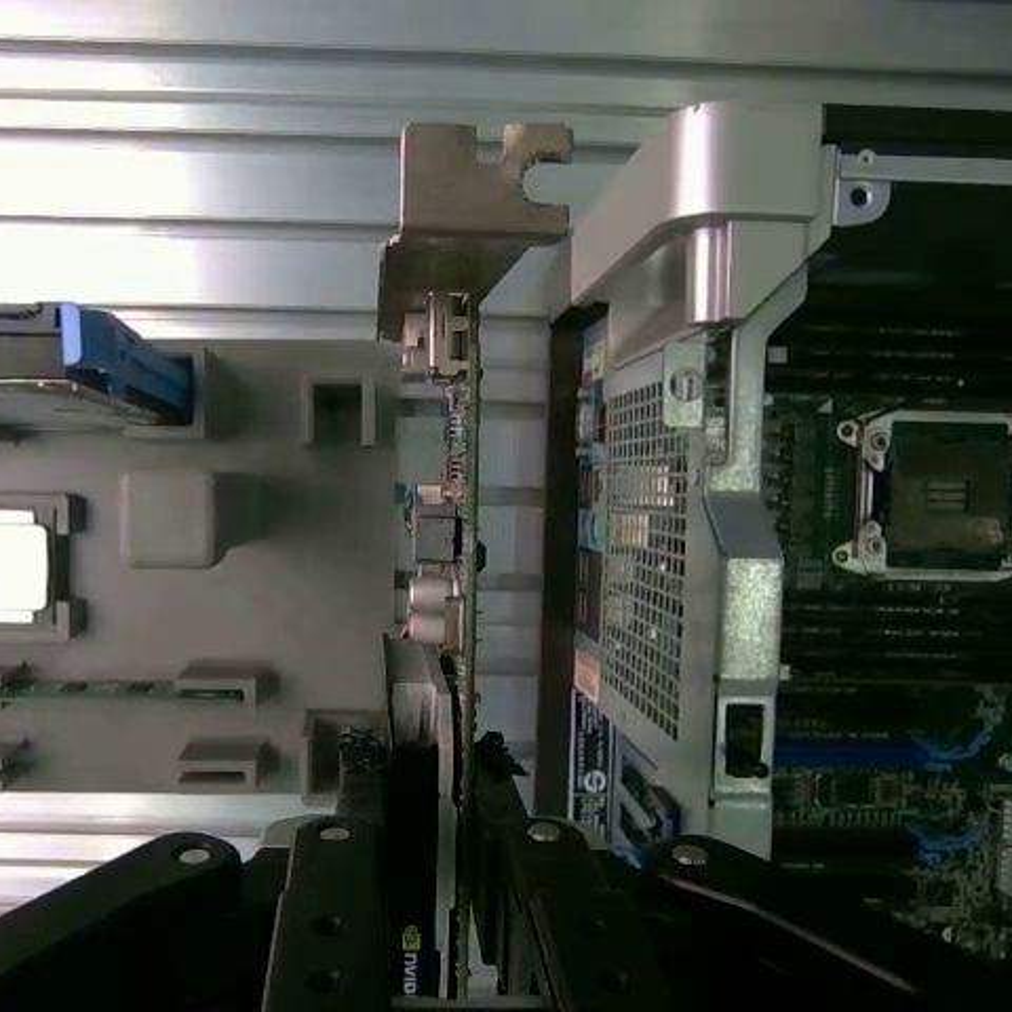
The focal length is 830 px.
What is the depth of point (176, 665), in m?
0.380
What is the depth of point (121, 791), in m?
0.380
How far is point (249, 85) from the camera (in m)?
0.377
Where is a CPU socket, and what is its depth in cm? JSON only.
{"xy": [947, 479], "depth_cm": 36.5}
